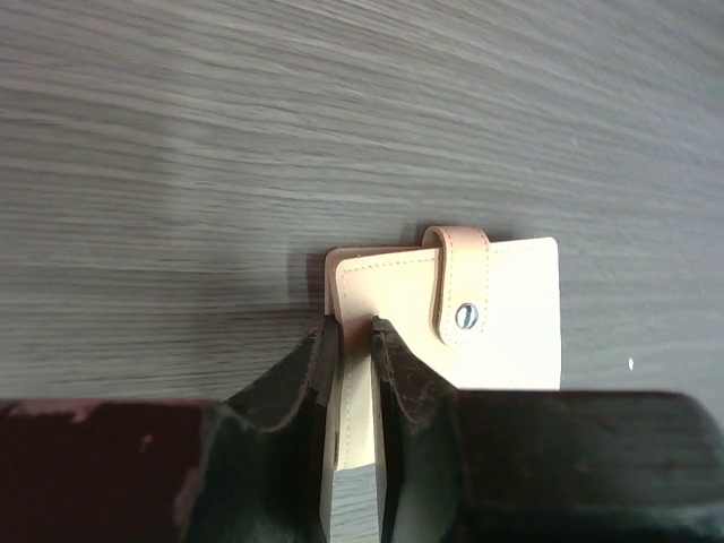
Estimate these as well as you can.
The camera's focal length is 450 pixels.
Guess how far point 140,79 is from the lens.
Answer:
about 12.4 cm
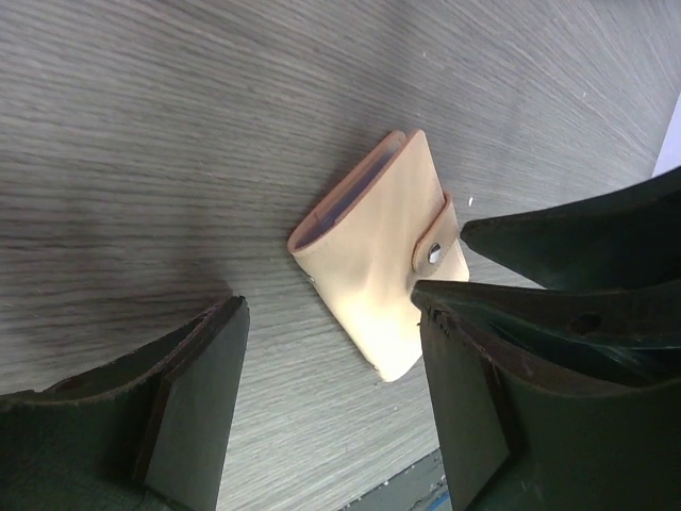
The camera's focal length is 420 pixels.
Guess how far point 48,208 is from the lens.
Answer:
about 10.4 cm
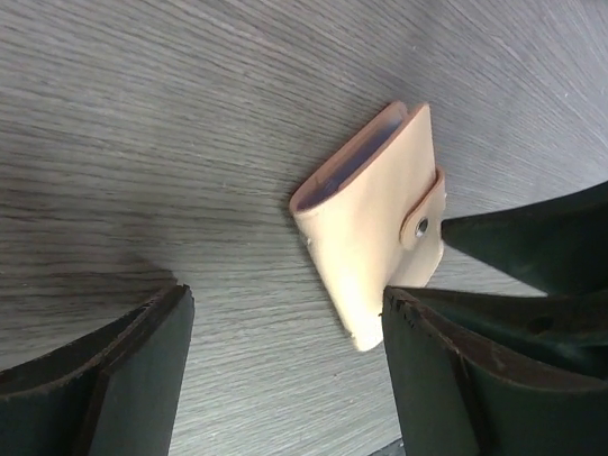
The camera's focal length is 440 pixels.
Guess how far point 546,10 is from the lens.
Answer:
about 27.9 cm
